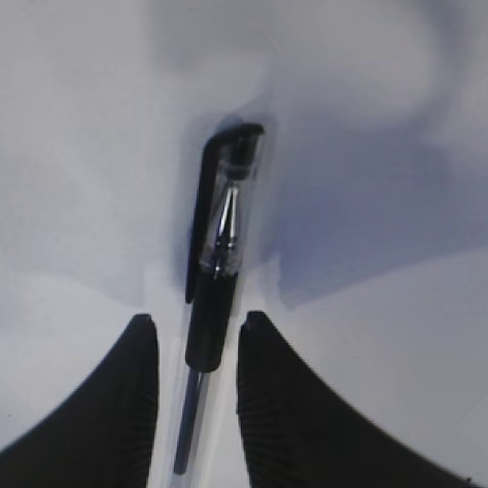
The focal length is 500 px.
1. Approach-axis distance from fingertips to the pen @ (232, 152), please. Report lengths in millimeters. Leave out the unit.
7
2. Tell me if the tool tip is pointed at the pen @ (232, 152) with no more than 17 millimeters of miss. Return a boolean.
False
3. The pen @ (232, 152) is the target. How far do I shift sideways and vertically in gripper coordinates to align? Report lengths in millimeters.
right by 9, up by 41
